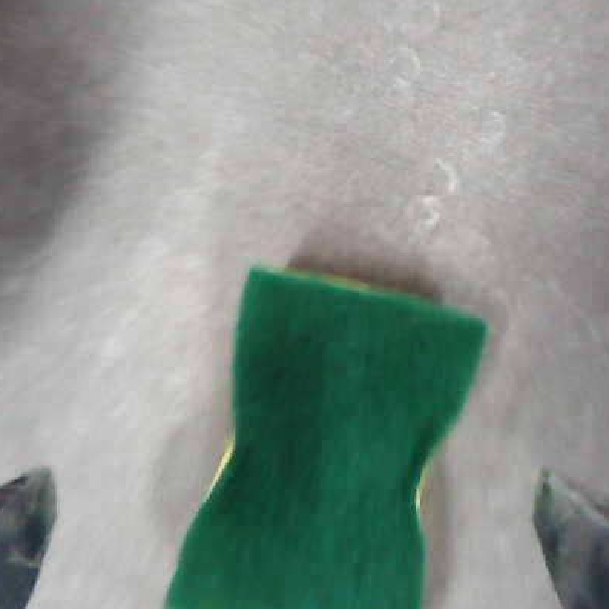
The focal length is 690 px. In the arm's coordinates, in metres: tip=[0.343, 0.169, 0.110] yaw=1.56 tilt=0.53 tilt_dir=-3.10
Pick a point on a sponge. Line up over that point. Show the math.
Sponge: at (332, 477)
Going straight down, the gripper lands at: (305, 500)
Gap right in the image ~ 0.007 m
Gap up in the image ~ 0.006 m
Image right, in the arm's axes = (cos(yaw), sin(yaw)) = (cos(1.56), sin(1.56)) = (0.011, 1.000)
Image up, in the arm's axes = (-sin(yaw), cos(yaw)) = (-1.000, 0.011)
Move = gap right * image right + gap up * image up = 0.007 * (0.011, 1.000) + 0.006 * (-1.000, 0.011) = (-0.006, 0.007) m
Target = tip + move = (0.343, 0.169) + (-0.006, 0.007) = (0.337, 0.176) m
Length of the move = sqrt((-0.006)**2 + 0.007**2) = 0.009 m
Lined up before moving (within 0.02 m)? 0.009 < 0.02, so yes
